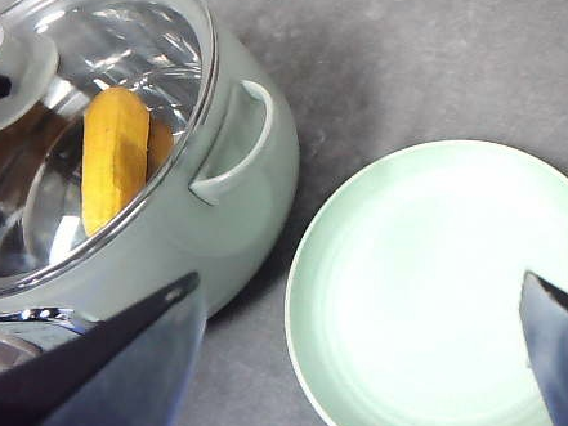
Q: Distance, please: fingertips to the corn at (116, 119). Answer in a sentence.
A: Measured from the fingertips, the corn at (116, 119) is 13.2 in away.
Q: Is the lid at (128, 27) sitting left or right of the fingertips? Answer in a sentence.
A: To line up with the lid at (128, 27), the gripper must shift left.
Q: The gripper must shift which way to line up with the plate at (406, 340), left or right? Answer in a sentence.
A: In the photo, the plate is found to the right of the gripper.
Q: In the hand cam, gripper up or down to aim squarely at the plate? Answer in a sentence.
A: Per the wrist feed, pointing the jaws at the plate needs a move down.
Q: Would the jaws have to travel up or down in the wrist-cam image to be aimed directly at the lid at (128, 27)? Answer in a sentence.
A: Pointing the TCP at the lid at (128, 27) means moving it in the image up.
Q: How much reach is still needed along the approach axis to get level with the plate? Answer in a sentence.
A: Depth-wise, along the approach, the plate lies in front of the fingers by 7.1 in.
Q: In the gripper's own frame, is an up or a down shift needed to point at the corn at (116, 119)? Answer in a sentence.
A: To aim directly at the corn at (116, 119), the end effector must shift, in its own frame, down.
